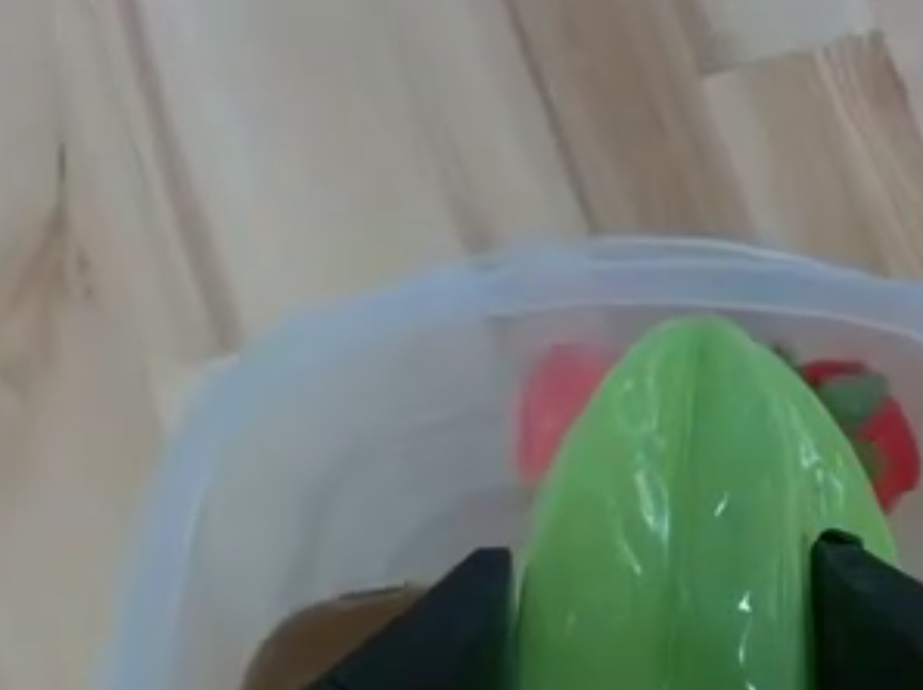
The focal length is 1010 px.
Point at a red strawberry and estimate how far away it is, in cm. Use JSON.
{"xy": [853, 390], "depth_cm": 17.6}
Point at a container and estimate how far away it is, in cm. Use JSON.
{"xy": [337, 483], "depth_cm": 20.4}
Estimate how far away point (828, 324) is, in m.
0.172
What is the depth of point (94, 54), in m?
0.216
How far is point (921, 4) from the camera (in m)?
0.229
